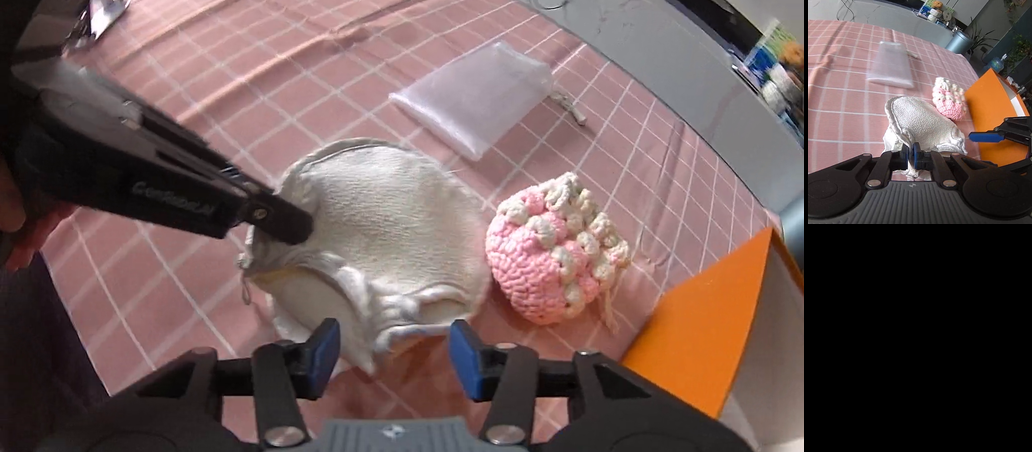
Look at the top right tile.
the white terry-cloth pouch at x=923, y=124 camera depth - 6.9 in
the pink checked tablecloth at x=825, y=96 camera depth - 6.5 in
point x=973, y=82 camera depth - 17.9 in
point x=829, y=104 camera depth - 6.4 in
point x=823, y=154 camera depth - 4.9 in
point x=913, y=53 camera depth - 13.4 in
